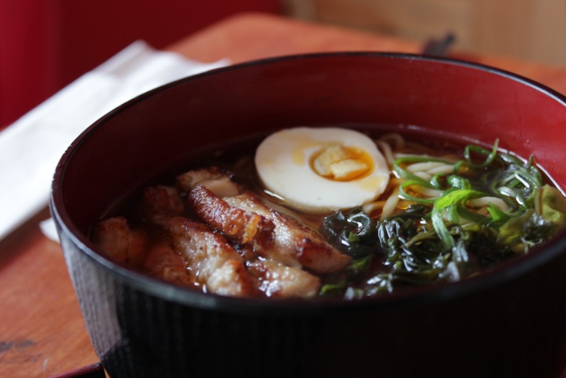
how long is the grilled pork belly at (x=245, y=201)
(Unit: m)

0.066

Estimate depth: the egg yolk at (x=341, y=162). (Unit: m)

0.376

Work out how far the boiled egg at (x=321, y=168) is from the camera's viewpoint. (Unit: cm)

37.8

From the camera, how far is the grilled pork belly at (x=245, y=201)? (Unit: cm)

34.8

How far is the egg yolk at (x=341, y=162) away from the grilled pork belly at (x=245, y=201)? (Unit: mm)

49

